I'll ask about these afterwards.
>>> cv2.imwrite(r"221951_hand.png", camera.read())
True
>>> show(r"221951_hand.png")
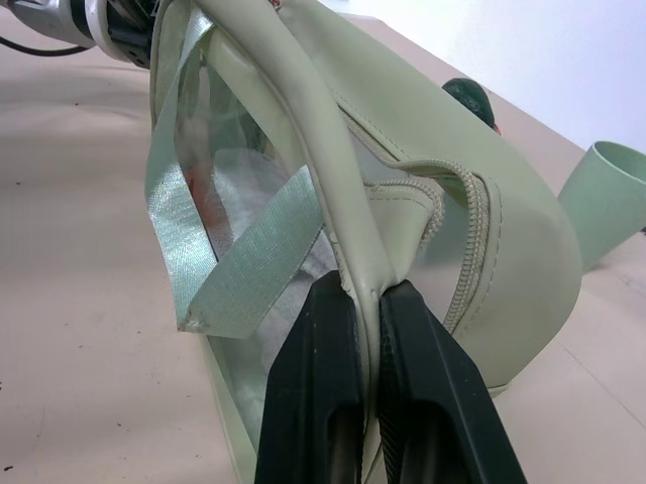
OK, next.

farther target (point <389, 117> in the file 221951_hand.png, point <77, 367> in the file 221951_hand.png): point <77, 367> in the file 221951_hand.png
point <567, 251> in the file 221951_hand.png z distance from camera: 106 millimetres
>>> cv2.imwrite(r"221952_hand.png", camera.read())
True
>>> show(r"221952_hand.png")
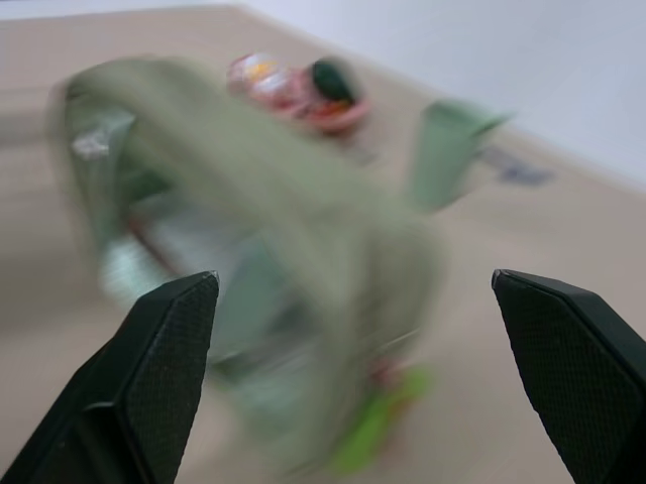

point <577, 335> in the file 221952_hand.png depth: 70 millimetres
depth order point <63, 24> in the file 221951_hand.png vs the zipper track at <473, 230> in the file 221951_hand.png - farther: point <63, 24> in the file 221951_hand.png
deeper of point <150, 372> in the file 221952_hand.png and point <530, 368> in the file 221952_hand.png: point <530, 368> in the file 221952_hand.png
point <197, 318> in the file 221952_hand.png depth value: 85 millimetres
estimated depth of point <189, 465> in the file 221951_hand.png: 171 millimetres
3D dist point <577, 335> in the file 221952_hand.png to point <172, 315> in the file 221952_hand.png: 72 millimetres
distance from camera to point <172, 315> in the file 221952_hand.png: 73 millimetres
